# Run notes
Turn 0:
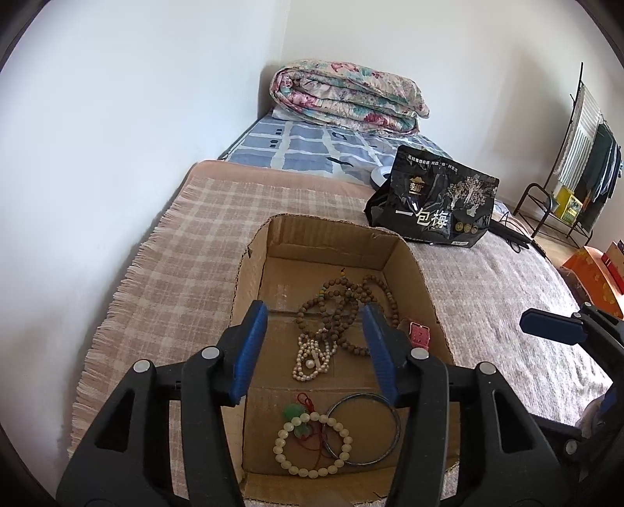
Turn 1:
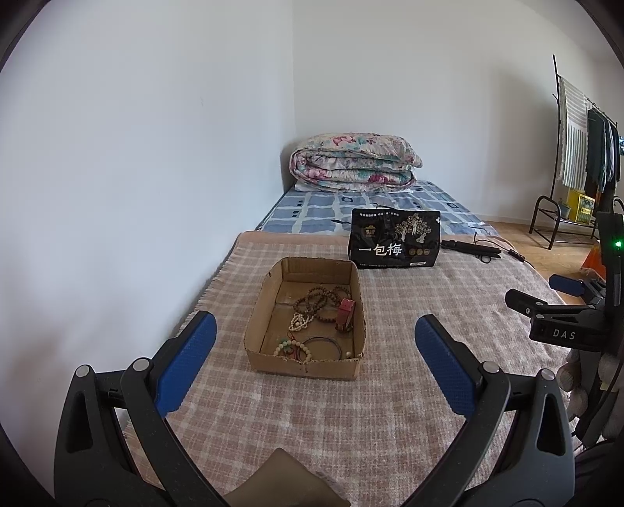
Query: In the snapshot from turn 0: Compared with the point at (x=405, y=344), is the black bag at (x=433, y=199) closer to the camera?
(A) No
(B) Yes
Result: A
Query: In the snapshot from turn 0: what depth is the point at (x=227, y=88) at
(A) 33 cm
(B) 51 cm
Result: B
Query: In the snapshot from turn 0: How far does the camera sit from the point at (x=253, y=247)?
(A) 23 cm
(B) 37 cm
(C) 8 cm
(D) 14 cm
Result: A
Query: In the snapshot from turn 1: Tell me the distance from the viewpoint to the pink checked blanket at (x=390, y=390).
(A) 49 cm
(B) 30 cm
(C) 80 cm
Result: B
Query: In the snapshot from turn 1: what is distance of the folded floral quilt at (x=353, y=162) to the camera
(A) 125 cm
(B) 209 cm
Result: A
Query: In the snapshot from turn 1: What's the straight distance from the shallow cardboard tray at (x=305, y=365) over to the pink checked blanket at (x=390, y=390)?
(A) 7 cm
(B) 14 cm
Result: B
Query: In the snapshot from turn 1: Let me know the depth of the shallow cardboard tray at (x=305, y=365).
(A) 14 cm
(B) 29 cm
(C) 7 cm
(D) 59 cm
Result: B
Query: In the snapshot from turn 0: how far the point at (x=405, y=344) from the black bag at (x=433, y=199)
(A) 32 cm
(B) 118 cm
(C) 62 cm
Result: A
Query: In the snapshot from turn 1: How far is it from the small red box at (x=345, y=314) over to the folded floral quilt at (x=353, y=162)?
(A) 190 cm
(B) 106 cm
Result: B
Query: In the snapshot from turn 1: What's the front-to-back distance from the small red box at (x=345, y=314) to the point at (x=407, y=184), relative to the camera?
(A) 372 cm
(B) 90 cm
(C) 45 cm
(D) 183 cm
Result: B
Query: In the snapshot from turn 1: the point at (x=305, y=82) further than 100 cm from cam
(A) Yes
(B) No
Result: A
